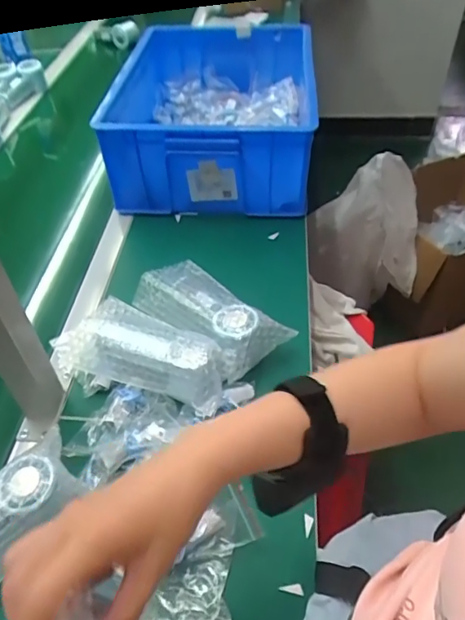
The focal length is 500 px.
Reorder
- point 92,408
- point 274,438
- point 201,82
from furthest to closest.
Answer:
point 201,82, point 92,408, point 274,438

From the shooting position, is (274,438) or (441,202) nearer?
(274,438)

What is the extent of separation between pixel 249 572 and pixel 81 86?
3.638 ft

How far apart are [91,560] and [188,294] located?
1.372ft

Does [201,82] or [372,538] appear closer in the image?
[372,538]

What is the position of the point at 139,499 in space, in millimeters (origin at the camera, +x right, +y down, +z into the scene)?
(-51, 103, 270)

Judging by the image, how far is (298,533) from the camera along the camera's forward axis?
0.481 m

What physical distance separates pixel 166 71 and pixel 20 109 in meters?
0.362

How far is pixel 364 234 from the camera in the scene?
1.312 meters

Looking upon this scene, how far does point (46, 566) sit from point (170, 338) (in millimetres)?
349

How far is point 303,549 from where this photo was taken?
47.4 cm

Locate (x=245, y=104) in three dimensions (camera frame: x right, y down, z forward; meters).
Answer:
(0.027, -0.409, 0.993)

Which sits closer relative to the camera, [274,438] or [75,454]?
[274,438]

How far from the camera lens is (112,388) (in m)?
0.590

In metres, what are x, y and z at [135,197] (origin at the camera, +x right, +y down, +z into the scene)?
(-0.159, -0.184, 0.818)

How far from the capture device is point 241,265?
88.1 cm

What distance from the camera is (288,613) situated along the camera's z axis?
44.8 centimetres

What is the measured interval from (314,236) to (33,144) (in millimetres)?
743

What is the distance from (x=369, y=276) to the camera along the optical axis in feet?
4.743

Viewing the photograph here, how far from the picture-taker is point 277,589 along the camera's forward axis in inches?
17.99

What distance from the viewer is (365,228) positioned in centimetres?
129.2

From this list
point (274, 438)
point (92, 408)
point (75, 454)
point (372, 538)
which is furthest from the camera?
point (92, 408)

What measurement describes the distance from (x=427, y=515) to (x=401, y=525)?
26 mm
